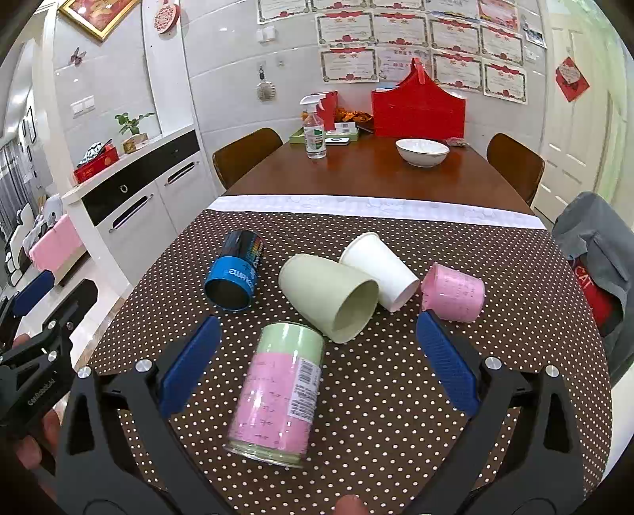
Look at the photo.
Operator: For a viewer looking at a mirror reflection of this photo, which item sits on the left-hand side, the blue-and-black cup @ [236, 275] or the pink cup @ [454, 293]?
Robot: the pink cup
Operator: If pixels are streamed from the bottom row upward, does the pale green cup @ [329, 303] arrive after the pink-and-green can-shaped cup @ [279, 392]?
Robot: yes
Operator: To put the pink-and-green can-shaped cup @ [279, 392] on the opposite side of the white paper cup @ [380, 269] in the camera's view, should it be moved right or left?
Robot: right
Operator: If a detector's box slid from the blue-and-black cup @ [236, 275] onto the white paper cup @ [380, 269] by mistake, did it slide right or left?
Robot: right
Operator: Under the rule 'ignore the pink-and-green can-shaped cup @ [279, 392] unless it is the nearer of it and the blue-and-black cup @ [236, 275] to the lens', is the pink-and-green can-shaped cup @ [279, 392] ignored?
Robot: no
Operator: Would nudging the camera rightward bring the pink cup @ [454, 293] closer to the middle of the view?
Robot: yes
